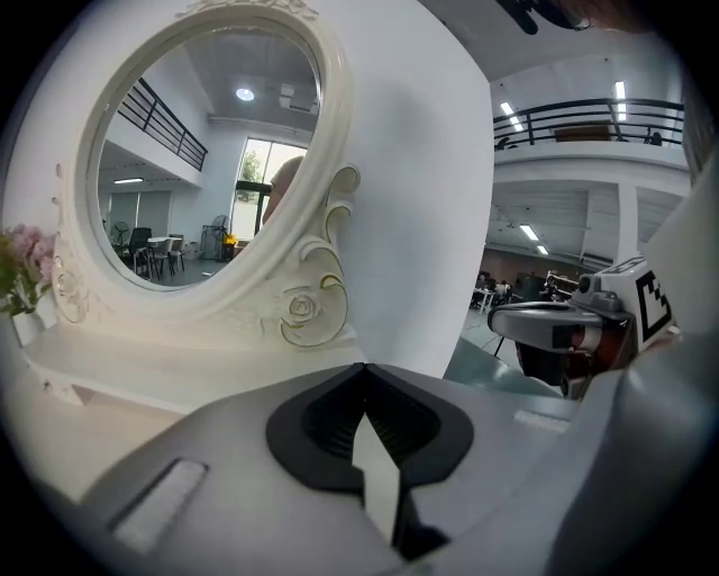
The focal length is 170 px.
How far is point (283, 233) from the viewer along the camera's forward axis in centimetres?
21.4

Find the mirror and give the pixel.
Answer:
(192, 156)

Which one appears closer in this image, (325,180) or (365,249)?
(325,180)

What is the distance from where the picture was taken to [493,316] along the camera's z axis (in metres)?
0.134

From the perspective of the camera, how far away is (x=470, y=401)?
5.2 cm

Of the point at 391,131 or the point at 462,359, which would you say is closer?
the point at 391,131

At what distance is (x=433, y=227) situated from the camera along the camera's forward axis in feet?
1.324

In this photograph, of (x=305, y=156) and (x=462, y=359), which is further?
(x=462, y=359)

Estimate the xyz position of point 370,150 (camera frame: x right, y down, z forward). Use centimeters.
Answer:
(1.9, -25.6, 27.2)

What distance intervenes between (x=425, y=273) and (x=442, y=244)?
0.318 ft

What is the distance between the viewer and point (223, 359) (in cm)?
21.7

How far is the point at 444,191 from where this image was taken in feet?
1.275

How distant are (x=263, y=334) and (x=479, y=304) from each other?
545.6 cm

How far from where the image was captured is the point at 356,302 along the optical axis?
0.370 metres

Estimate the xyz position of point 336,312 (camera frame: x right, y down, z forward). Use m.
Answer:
(-0.041, 0.048, 0.292)

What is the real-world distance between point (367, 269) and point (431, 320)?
30.0 cm

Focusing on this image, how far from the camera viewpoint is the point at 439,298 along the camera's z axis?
50.2cm

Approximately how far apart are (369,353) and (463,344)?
7.387ft
